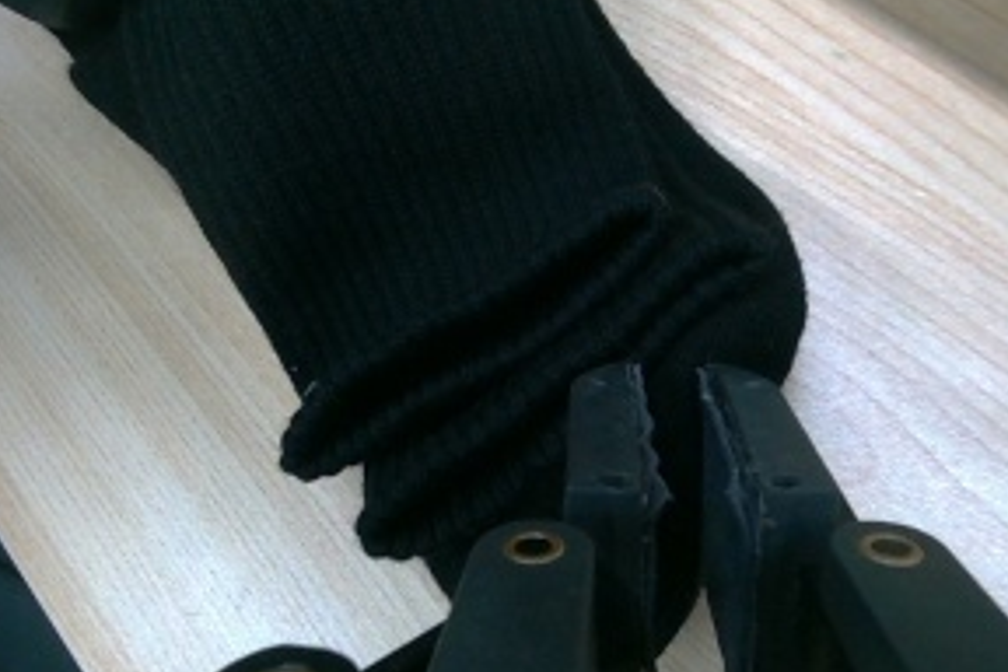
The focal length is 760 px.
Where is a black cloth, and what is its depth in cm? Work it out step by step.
Pixel: (484, 229)
Edge pixels: (298, 391), (655, 92)
Apparent span = √((655 - 298)² + (391 - 92)²) = 466 px
Actual span ≈ 6.8 cm
Depth = focal length × actual span / apparent span = 760 × 6.8 / 466 = 11.1 cm
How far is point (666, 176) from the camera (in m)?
0.109
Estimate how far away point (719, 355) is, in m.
0.101
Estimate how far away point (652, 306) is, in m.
0.099
